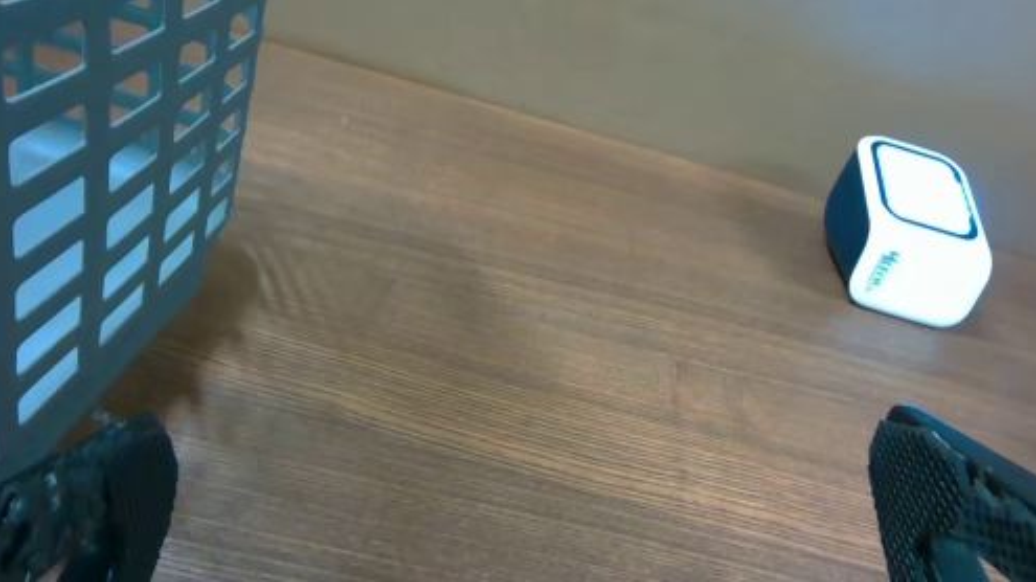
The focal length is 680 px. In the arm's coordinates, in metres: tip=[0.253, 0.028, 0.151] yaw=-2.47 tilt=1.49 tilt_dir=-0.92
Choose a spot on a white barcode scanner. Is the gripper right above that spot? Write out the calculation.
White barcode scanner: at (909, 245)
Going straight down, the gripper lands: below the picture
Gap right in the picture: about 0.294 m
Gap up in the picture: about 0.313 m
Picture right, in the arm's axes = (cos(yaw), sin(yaw)) = (cos(-2.47), sin(-2.47)) = (-0.783, -0.622)
Picture up, in the arm's axes = (-sin(yaw), cos(yaw)) = (0.622, -0.783)
Move = gap right * picture right + gap up * picture up = 0.294 * (-0.783, -0.622) + 0.313 * (0.622, -0.783) = (-0.036, -0.428) m
Target = tip + move = (0.253, 0.028) + (-0.036, -0.428) = (0.217, -0.400) m
Distance to move = sqrt((-0.036)^2 + (-0.428)^2) = 0.430 m
Lined up (within 0.02 m)? 0.430 >= 0.02, so no
